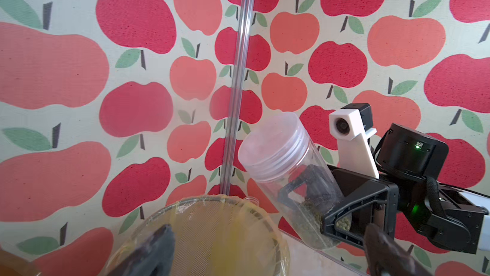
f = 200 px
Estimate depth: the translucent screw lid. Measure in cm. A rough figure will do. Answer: 16 centimeters
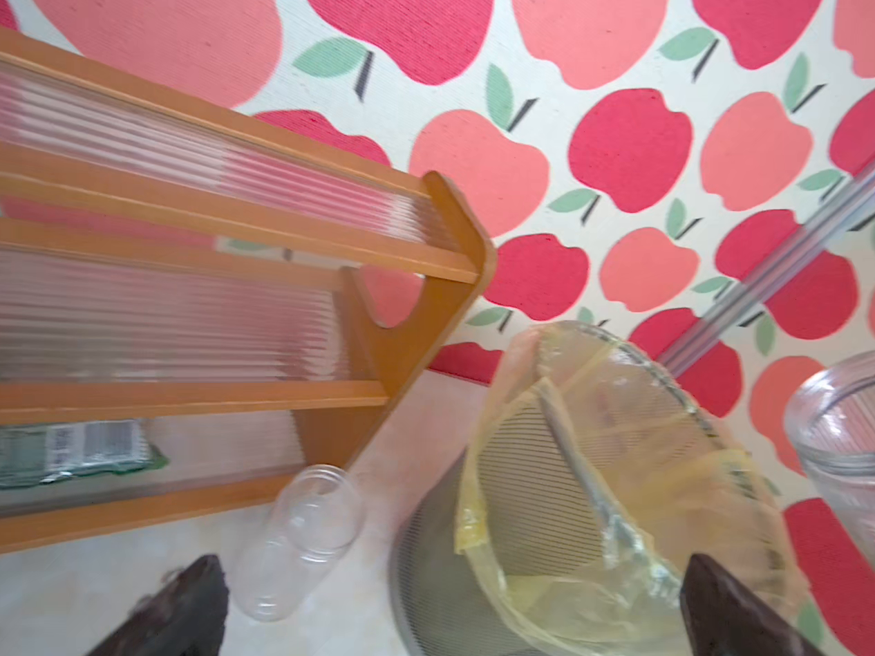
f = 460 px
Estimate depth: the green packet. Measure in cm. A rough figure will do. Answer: 33 centimeters
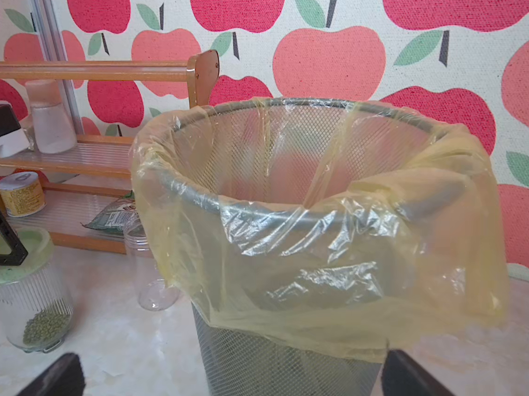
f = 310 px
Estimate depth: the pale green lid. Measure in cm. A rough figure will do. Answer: 37 centimeters
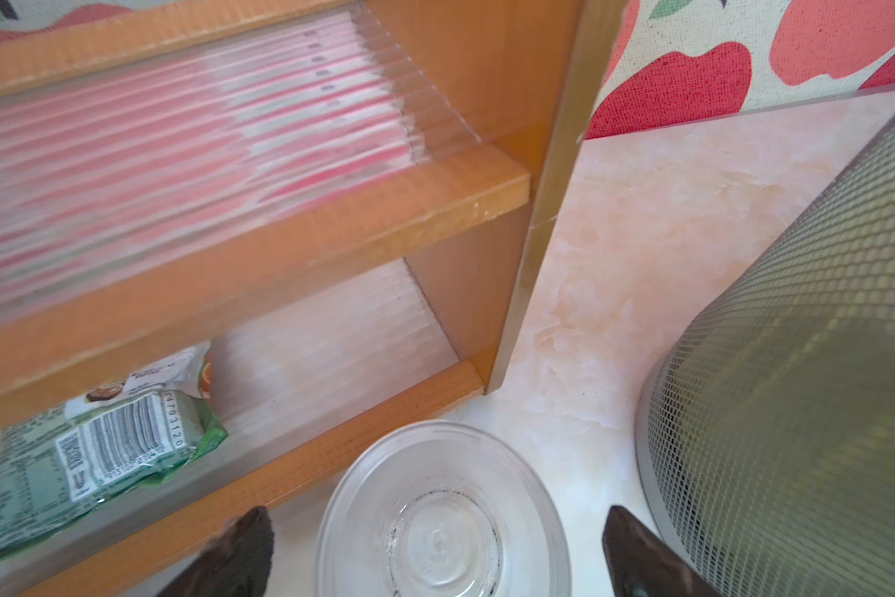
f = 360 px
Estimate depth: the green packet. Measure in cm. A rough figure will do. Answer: 17 centimeters
